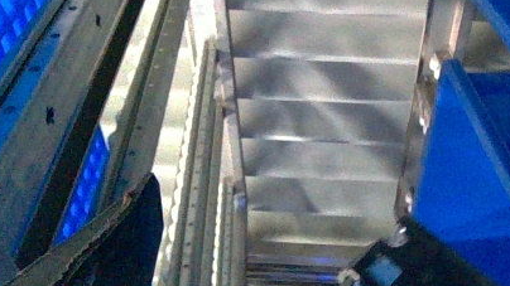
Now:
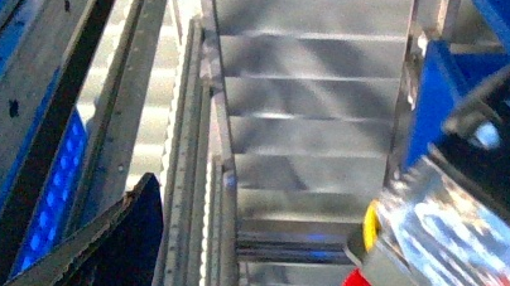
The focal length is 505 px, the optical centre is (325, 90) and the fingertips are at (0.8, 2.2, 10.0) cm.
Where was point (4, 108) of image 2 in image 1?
[41, 115]
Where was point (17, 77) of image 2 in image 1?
[53, 85]
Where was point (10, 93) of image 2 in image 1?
[47, 101]
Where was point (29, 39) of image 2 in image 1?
[64, 50]
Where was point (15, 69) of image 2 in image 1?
[52, 78]
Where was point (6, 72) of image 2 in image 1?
[44, 80]
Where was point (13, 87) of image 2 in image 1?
[49, 95]
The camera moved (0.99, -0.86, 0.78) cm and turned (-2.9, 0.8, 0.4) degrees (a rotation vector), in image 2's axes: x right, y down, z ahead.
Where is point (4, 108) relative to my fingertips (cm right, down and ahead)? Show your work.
In image 1: (41, 115)
Lens distortion: small
With the camera's turn undone = (41, 115) rotated by (2.9, -0.8, -0.4) degrees = (32, 92)
Parallax in x = 32 - 4 = 28 px
Pixels from centre = 32 - 325 = -293 px
Depth = (focal length · move right - pixels from centre · move ahead) / parallax = (505 · 0.99 - (-293) · 0.78) / 28 = (499.95 - (-228.54)) / 28 = 728.49 / 28 = 26.0 cm
Right of the camera ≈ -16.8 cm
Down from the camera ≈ 0.9 cm
Offset = (right, down, depth) - fingertips = (-16.8, 0.9, 26.0) - (0.8, 2.2, 10.0) = (-17.6, -1.3, 16.0) cm
Would closing now pinch that exact spot? no
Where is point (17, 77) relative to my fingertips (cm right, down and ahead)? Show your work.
In image 1: (53, 85)
Lens distortion: small
With the camera's turn undone = (53, 85) rotated by (2.9, -0.8, -0.4) degrees = (43, 61)
Parallax in x = 43 - 17 = 26 px
Pixels from centre = 43 - 325 = -282 px
Depth = (focal length · move right - pixels from centre · move ahead) / parallax = (505 · 0.99 - (-282) · 0.78) / 26 = (499.95 - (-219.96)) / 26 = 719.91 / 26 = 27.7 cm
Right of the camera ≈ -17.1 cm
Down from the camera ≈ -0.7 cm
Offset = (right, down, depth) - fingertips = (-17.1, -0.7, 27.7) - (0.8, 2.2, 10.0) = (-17.9, -2.9, 17.7) cm
Would closing now pinch that exact spot? no
